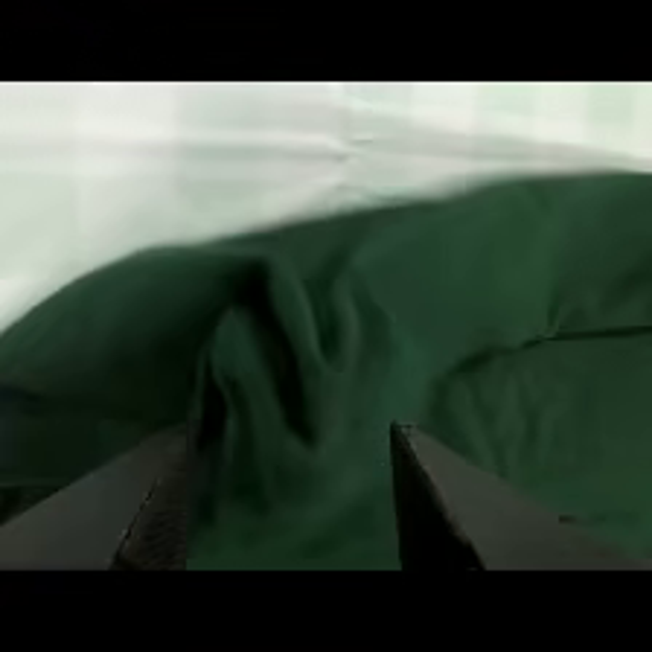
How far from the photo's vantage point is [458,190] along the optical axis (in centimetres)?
36.1

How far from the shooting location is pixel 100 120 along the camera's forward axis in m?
0.28

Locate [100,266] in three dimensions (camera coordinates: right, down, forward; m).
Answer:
(-0.083, -0.029, 0.286)

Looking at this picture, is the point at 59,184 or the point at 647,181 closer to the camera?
the point at 59,184

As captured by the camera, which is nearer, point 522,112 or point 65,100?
point 65,100

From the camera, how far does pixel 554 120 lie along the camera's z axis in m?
0.38

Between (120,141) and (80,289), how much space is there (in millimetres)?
62

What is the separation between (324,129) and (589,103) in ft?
0.55

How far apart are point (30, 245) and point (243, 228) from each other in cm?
8.9

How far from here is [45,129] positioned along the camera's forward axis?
0.874ft

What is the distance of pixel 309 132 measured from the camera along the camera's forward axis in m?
0.32

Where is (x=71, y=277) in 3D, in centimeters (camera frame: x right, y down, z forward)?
(-9.4, -2.4, 28.2)

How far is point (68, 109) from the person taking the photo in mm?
269

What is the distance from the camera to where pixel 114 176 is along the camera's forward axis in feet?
0.92

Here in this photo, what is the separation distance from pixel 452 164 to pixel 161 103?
0.15 metres

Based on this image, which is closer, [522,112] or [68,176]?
[68,176]

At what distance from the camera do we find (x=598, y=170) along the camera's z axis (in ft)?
1.32

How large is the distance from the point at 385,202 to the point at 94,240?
141 millimetres

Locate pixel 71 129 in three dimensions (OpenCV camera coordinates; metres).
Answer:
(-0.090, -0.081, 0.270)

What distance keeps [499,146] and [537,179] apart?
3.2cm

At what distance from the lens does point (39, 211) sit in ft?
0.89
